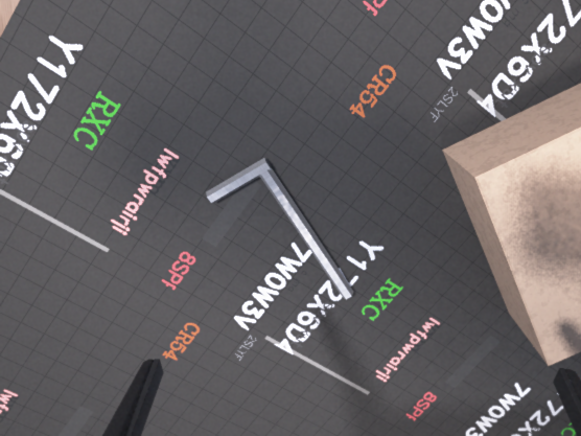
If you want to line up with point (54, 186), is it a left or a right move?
left
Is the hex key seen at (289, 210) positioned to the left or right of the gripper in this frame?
left
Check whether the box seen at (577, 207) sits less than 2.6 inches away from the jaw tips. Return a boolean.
False
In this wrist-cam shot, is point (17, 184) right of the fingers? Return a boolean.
False
